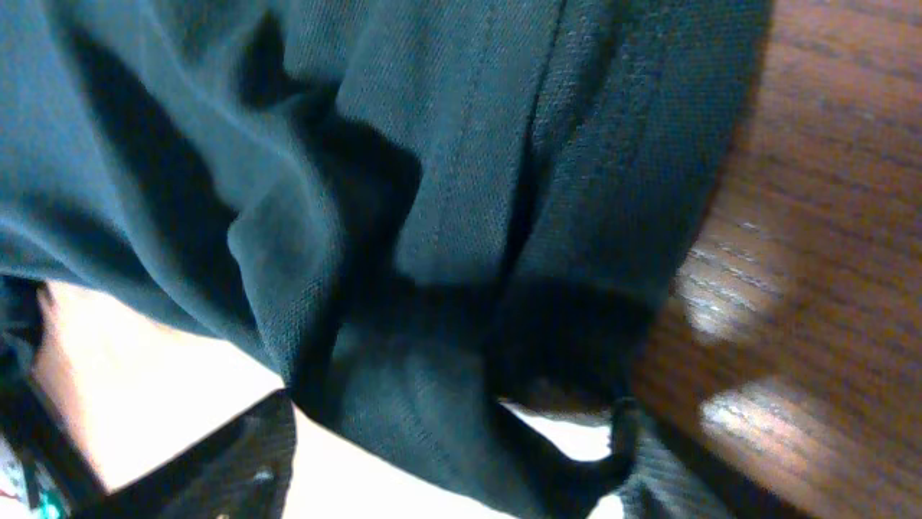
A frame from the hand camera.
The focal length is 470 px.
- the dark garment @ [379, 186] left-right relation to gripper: left
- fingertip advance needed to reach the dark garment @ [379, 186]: 3.2 centimetres
